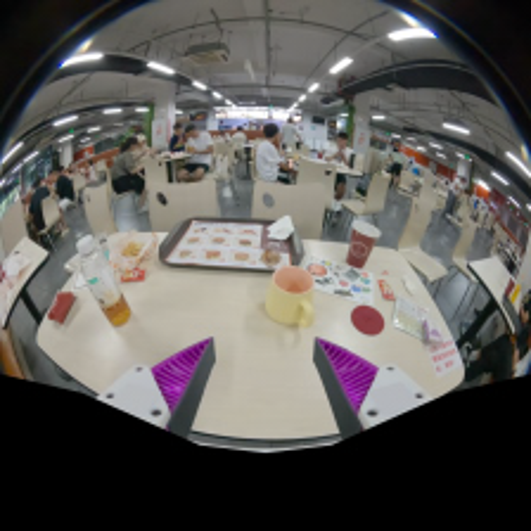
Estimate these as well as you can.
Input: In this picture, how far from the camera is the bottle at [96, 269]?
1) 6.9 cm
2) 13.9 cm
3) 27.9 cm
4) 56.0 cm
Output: 3) 27.9 cm
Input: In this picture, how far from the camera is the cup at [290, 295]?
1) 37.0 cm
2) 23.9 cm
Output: 1) 37.0 cm
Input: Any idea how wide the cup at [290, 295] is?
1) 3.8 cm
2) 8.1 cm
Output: 2) 8.1 cm
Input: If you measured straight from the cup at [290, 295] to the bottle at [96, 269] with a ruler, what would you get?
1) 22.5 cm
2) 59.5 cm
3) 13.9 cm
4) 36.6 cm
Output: 4) 36.6 cm
